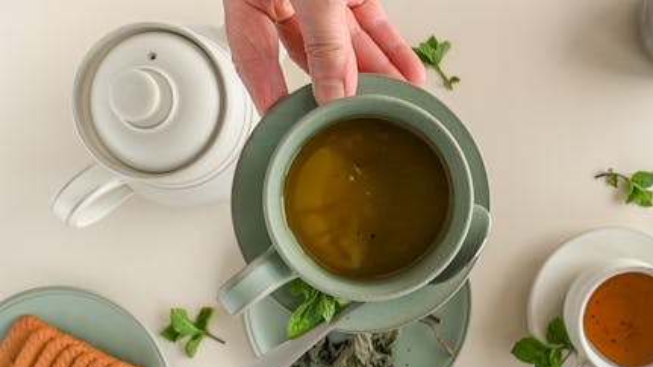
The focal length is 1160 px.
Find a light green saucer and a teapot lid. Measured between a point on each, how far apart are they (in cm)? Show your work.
Light green saucer: at (256, 175), depth: about 61.5 cm
Teapot lid: at (150, 99), depth: about 65.6 cm
Gap in the image plane: about 7.8 cm
Depth gap = 65.6 - 61.5 = 4.1 cm
Straight-line distance = sqrt(gap in the image plane^2 + depth gap^2) = sqrt(7.8^2 + 4.1^2) = 8.8 cm
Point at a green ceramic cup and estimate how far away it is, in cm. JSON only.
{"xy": [300, 261], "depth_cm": 57.0}
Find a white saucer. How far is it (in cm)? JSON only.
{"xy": [585, 260], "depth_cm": 76.6}
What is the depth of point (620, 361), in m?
0.743
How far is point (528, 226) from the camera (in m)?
0.781
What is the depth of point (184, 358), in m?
0.776
